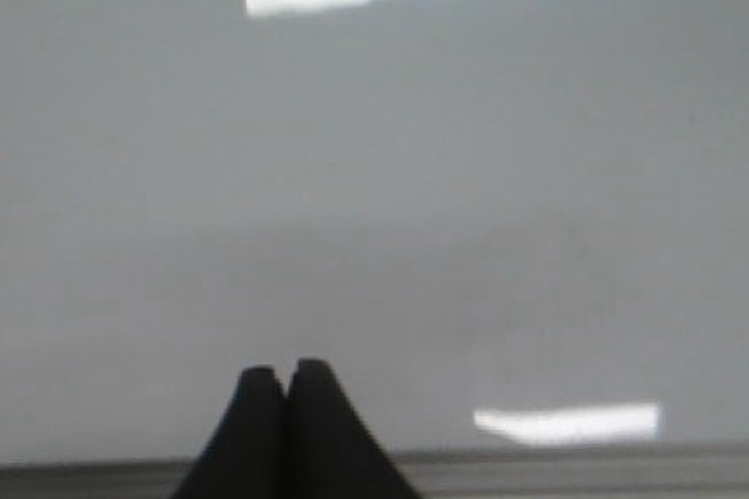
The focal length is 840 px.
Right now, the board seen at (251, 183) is 12cm from the gripper tips.
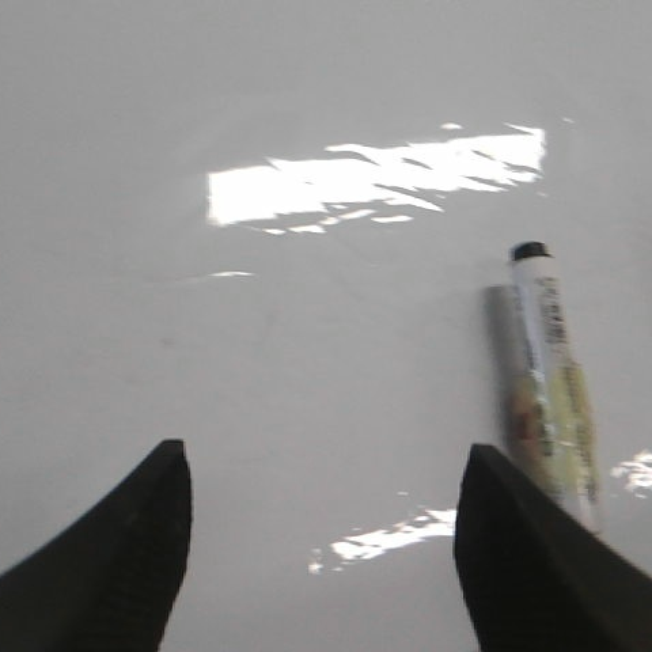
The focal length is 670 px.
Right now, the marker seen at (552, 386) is 16cm from the gripper tips.
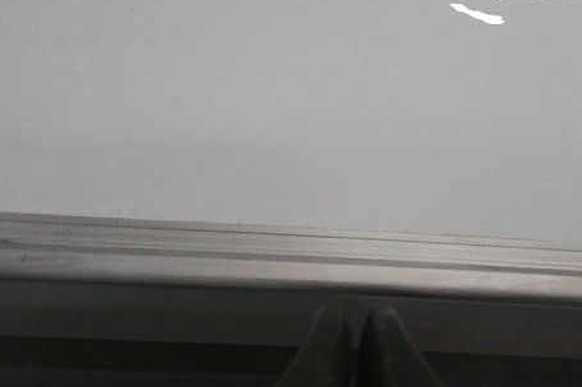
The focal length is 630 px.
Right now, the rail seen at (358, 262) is 9cm from the gripper tips.
